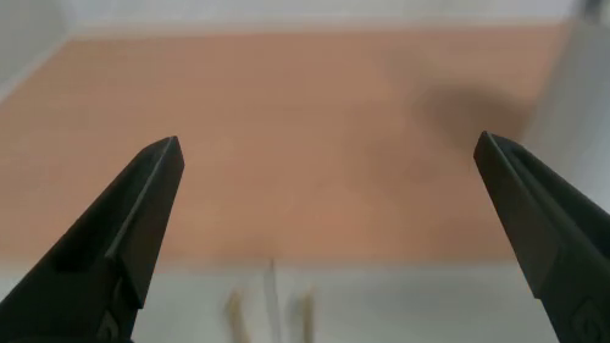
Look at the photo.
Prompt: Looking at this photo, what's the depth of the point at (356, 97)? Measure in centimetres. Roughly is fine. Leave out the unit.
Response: 58

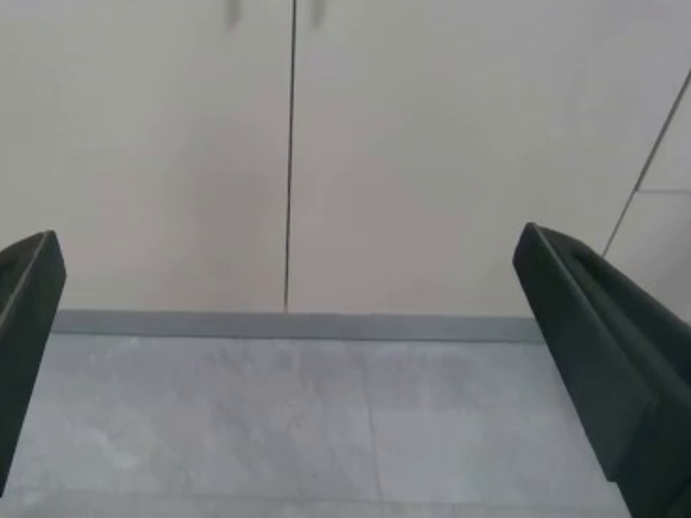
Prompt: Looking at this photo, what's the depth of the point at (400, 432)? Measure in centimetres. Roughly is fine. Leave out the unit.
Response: 90

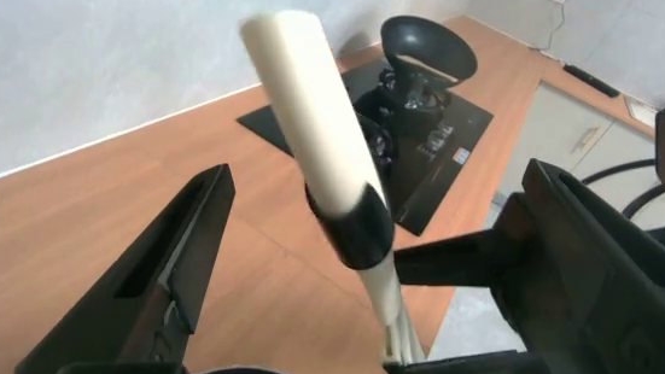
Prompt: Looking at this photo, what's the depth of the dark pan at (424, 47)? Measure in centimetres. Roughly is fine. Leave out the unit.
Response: 99

